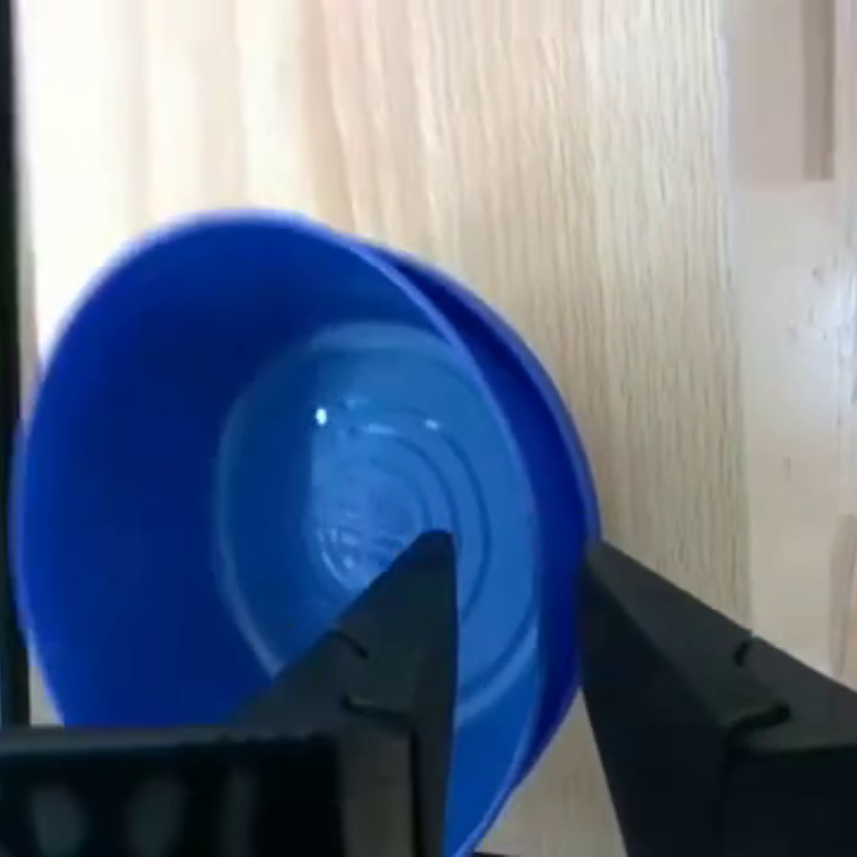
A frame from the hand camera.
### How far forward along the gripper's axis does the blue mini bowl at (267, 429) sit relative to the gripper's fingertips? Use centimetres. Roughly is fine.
7 centimetres

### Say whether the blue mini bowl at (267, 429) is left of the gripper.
Yes

